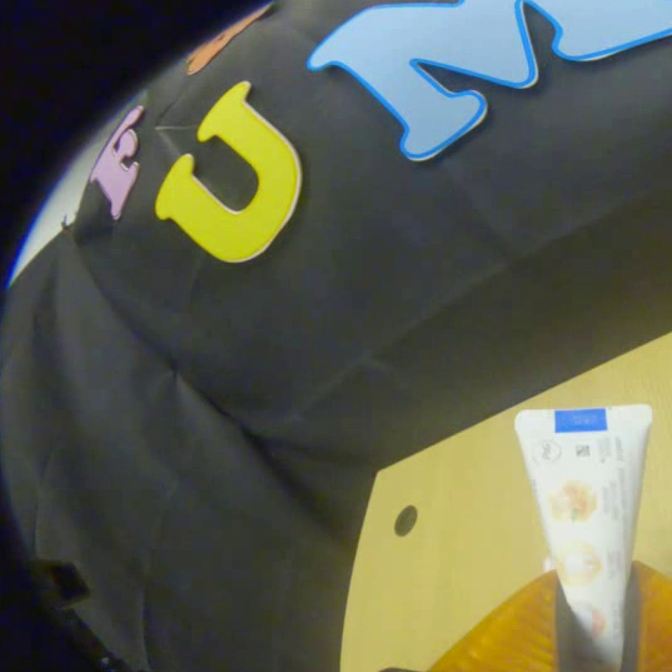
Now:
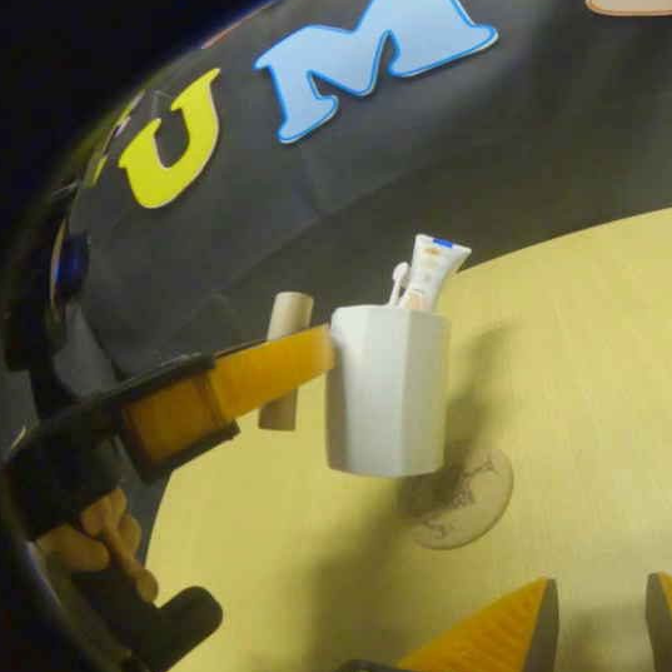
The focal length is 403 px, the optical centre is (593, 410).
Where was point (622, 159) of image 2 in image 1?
out of view
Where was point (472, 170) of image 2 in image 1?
out of view
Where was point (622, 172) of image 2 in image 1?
out of view
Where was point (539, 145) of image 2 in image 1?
out of view
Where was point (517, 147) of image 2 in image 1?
out of view
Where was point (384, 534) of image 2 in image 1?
out of view
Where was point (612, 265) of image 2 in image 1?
out of view
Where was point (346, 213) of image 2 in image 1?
[546, 251]
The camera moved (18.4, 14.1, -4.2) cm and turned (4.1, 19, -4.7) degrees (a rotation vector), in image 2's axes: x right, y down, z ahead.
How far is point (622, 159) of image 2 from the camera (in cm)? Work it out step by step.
In image 1: out of view, so can't triangulate
Depth ~ 46.4 cm
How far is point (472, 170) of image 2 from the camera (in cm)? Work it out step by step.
In image 1: out of view, so can't triangulate
Depth ~ 43.8 cm
